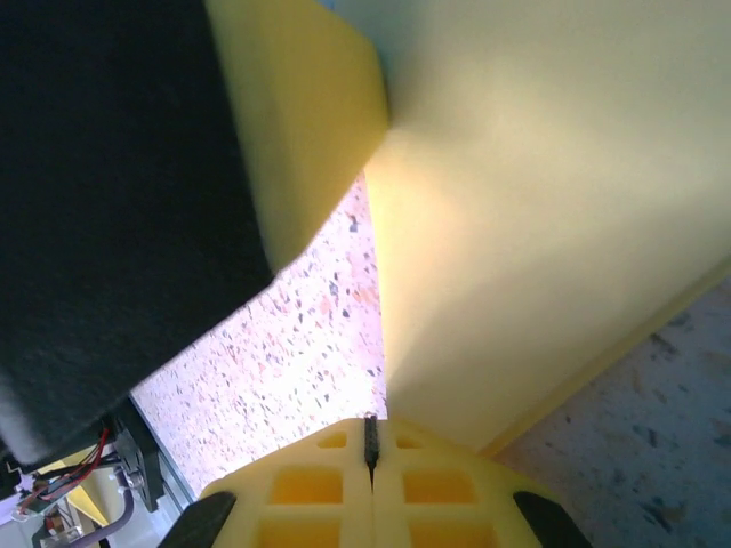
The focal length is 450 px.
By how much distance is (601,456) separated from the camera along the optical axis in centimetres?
6.5

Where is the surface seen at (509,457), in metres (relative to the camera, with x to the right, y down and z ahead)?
(0.025, 0.031, 0.077)

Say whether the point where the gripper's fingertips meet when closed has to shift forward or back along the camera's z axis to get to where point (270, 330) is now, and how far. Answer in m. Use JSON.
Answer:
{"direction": "forward", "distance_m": 0.038}

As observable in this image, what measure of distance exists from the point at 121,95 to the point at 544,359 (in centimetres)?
6.3

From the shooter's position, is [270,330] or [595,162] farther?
[270,330]

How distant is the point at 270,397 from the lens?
0.143 meters

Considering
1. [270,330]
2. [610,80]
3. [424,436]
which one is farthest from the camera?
[270,330]

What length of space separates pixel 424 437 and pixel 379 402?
22mm

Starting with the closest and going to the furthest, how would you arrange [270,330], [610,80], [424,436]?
[610,80] < [424,436] < [270,330]

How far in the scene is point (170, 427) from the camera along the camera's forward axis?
9.83 inches

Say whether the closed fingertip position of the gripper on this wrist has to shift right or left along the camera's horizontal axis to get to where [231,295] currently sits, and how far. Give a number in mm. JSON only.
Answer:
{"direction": "left", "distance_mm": 17}

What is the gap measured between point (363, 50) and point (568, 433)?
6.6 cm

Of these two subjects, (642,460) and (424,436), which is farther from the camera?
(424,436)

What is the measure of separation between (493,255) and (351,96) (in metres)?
0.032

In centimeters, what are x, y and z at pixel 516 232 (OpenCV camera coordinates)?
(2.2, -0.7, 6.6)

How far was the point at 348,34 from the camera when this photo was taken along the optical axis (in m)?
0.063

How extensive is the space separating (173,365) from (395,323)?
0.535ft

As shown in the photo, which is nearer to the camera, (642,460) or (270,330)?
(642,460)

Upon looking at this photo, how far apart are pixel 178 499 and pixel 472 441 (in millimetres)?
268

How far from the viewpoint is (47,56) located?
0.036m

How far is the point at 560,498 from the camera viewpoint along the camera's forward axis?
7.2cm

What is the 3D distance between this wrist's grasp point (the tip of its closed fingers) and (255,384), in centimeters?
6.7

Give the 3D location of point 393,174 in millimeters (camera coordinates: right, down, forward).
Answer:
(5, -19, 81)

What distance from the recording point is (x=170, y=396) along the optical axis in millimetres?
233

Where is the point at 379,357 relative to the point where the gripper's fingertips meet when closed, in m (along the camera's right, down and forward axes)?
(0.001, -0.017, 0.004)

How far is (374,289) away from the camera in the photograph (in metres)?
0.092

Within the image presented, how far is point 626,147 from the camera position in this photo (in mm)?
53
